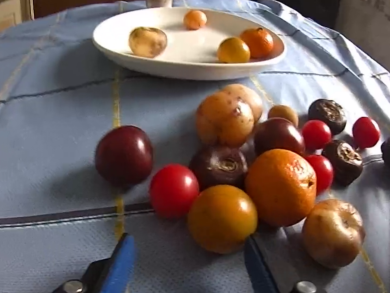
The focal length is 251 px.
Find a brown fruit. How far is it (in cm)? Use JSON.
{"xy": [333, 233], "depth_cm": 12.0}
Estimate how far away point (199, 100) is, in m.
0.238
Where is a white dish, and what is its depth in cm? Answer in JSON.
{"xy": [270, 62], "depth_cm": 23.4}
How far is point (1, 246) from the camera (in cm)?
12.9
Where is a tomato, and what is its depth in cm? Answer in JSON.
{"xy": [173, 190], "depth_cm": 14.1}
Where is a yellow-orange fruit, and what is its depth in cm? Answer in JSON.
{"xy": [222, 219], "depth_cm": 12.2}
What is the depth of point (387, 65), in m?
1.071
